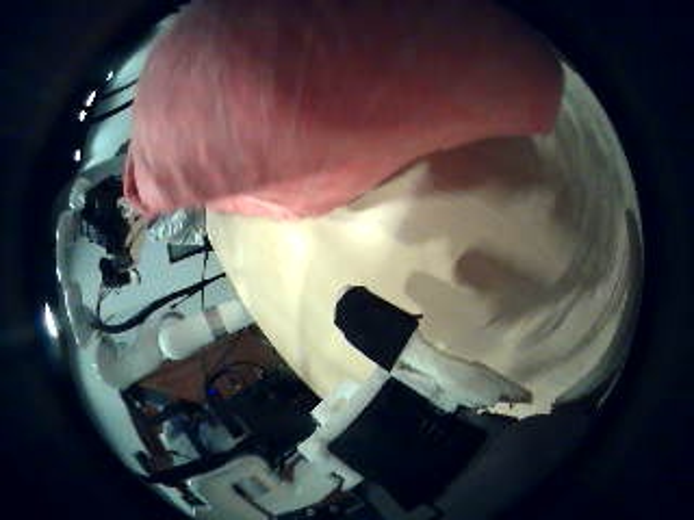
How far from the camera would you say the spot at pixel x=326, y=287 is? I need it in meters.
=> approximately 0.164 m
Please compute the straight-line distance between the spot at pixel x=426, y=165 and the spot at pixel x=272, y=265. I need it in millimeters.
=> approximately 222 mm
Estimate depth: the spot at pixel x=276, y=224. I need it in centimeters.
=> approximately 19.6 cm
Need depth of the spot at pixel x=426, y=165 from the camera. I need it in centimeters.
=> approximately 8.2 cm
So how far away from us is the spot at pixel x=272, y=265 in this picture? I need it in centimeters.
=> approximately 23.0 cm
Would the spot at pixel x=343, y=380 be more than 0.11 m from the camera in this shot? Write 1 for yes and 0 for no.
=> 1
